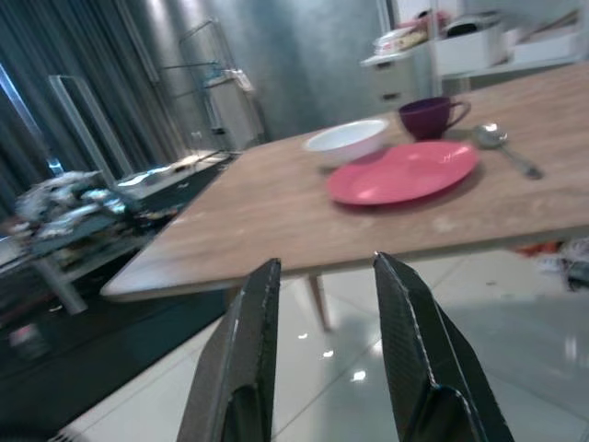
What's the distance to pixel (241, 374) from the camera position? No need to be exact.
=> Pixel (241, 374) appears at a camera distance of 7 centimeters.
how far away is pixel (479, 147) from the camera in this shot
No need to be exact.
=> The distance between the lens and pixel (479, 147) is 55 centimeters.
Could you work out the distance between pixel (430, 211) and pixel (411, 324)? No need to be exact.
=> A straight line from pixel (430, 211) to pixel (411, 324) would be 38 centimeters long.
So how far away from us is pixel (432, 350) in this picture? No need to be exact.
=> The z-distance from the camera to pixel (432, 350) is 7 centimeters.
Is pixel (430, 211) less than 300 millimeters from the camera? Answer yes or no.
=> No
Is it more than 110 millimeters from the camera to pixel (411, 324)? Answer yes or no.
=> No
